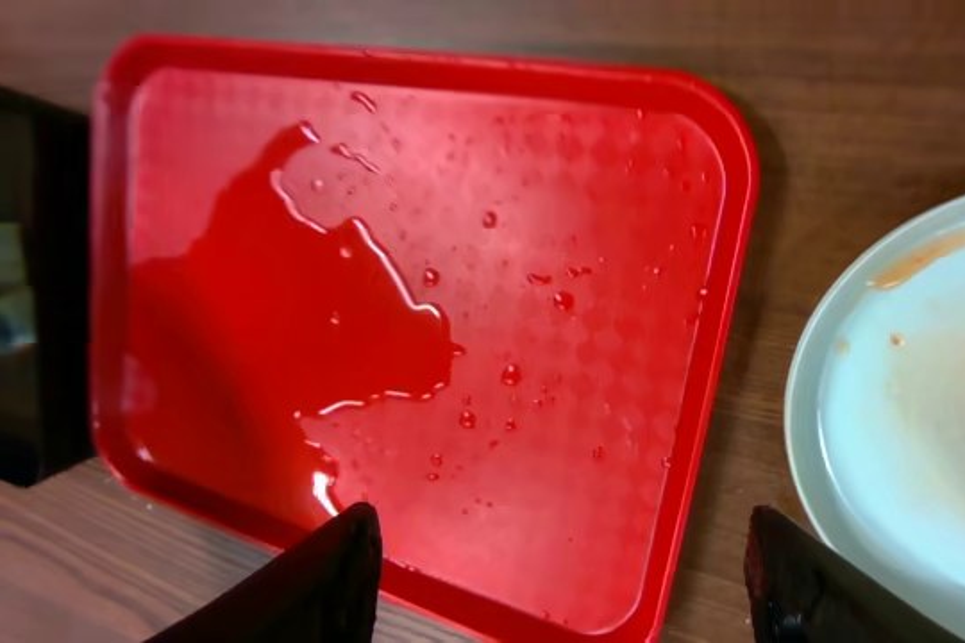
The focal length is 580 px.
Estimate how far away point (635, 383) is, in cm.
28.4
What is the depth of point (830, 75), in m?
0.243
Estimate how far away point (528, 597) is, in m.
0.317
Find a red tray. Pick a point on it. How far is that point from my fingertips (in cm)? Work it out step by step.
Where the fingertips would meet: at (561, 532), depth ≈ 9.5 cm
Red tray: at (419, 238), depth ≈ 31.4 cm
Forward = object depth − fingertip depth = 31.4 − 9.5 = 21.9 cm
Right of the fingertips ≈ -7.8 cm
Down from the fingertips ≈ -7.9 cm
Straight-line distance = √(forward² + right² + down²) = √(21.9² + (-7.8)² + (-7.9)²) = 24.6 cm
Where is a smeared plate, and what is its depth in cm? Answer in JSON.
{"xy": [964, 384], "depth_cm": 23.5}
